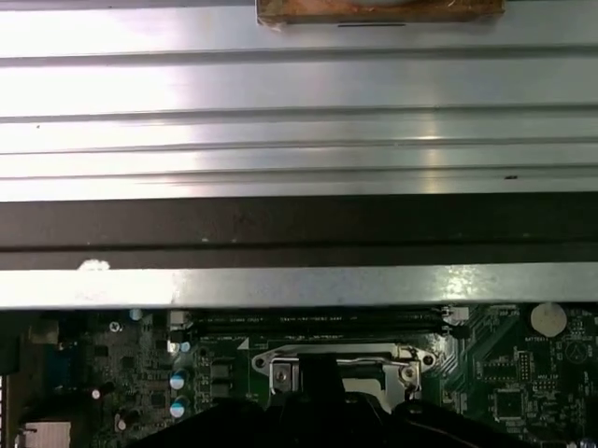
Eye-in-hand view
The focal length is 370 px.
Input: Which is at less depth: point (106, 395) or point (105, 158)?
Output: Point (106, 395)
Input: how far is point (328, 112) from point (375, 127) in real life
A rough figure will do.
Output: 0.03 metres
Input: I'm trying to tell which is farther from the camera, point (375, 127) or point (448, 397).
Output: Point (375, 127)
Input: What distance separates point (328, 112) from the camera? A rough figure will do.
Output: 0.24 metres
Input: Is distance camera to point (476, 124) smaller than 0.48 metres? Write 1 for yes and 0 for no.
Output: 1
